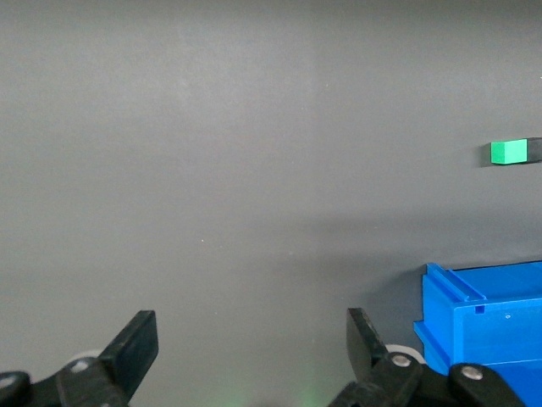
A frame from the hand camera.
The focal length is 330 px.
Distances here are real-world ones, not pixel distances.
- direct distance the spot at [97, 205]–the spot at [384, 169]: 0.504 m
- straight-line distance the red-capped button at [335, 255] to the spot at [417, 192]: no red-capped button visible
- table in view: yes
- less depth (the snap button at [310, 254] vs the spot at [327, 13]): no snap button visible
